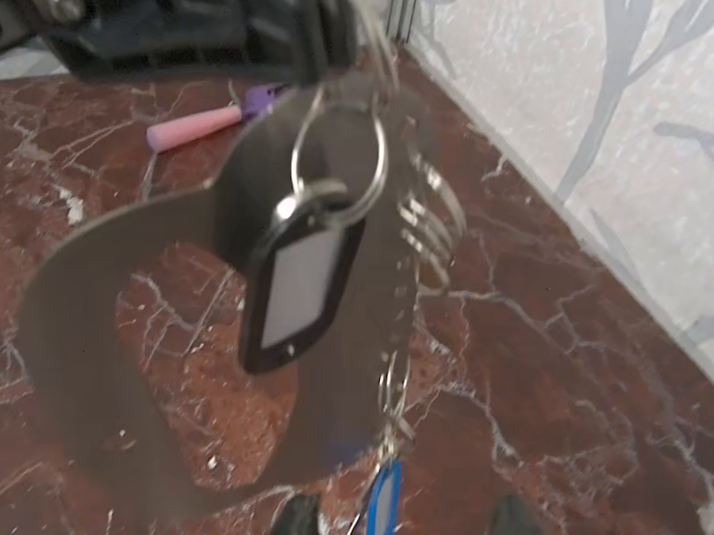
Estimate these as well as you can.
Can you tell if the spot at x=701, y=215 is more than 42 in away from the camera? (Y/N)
N.
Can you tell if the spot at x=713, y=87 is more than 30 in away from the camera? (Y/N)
N.
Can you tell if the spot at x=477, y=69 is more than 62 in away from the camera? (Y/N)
N.
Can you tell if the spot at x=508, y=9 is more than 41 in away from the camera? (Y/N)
N.
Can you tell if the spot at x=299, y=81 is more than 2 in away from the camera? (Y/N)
Y.
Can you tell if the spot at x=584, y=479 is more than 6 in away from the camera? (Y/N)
Y.
